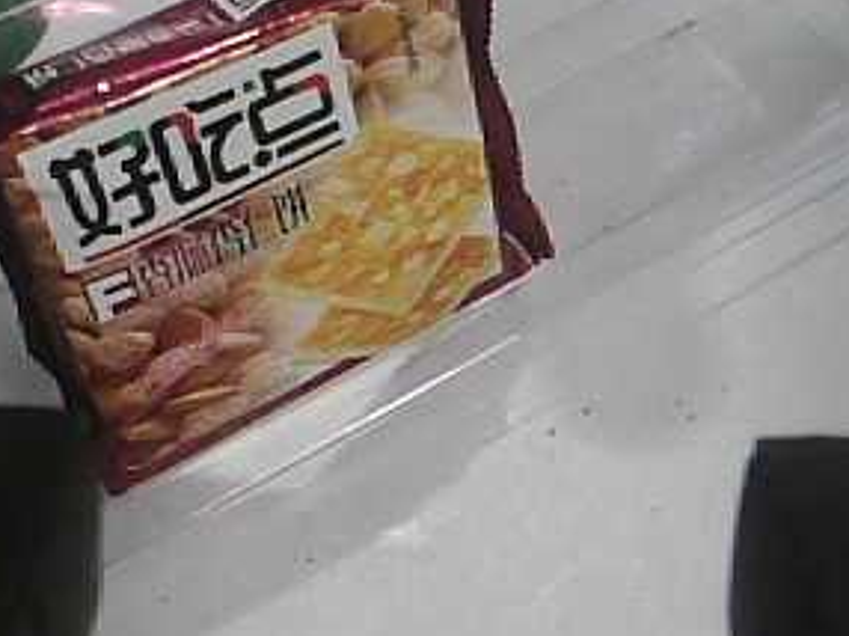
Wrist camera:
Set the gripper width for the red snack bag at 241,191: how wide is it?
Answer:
132 mm
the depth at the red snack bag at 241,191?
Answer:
354 mm
